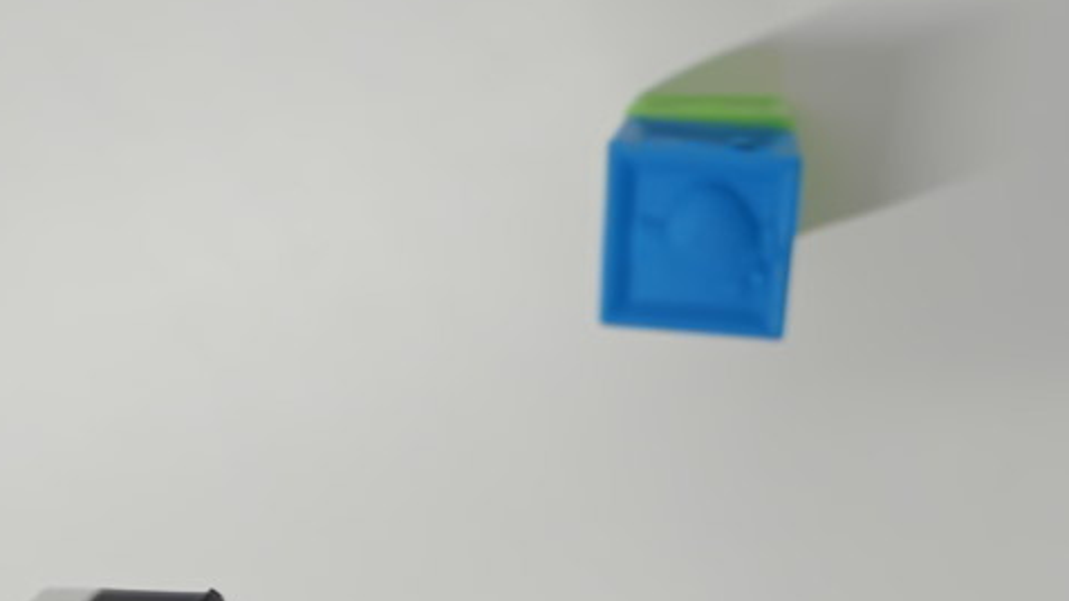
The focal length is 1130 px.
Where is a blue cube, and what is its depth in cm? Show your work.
Pixel: (700, 234)
Edges: (608, 221), (794, 233)
Size in the image = sqrt((794 - 608)^2 + (233 - 221)^2) = 186 px
Physical size ≈ 5.2 cm
Distance from the camera = focal length * physical size / size in the image = 1130 * 5.2 / 186 = 31.6 cm
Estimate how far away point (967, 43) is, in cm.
40.3
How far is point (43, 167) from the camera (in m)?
0.421
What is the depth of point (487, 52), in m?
0.407
